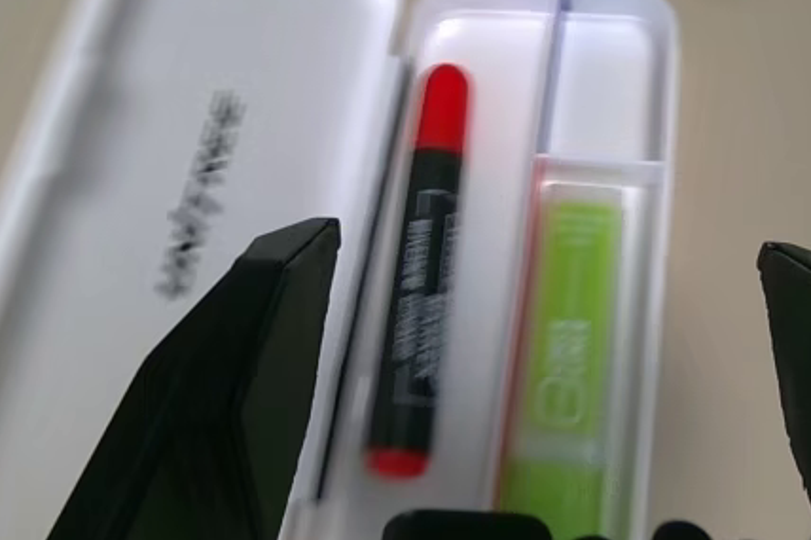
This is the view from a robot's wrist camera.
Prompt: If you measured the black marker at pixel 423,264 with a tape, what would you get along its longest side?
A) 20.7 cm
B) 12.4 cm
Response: B

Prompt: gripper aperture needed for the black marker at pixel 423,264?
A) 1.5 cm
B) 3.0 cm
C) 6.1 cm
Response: A

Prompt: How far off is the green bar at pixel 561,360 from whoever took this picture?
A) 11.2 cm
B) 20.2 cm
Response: B

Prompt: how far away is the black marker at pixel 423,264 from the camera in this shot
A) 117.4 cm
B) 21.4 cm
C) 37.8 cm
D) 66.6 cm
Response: B

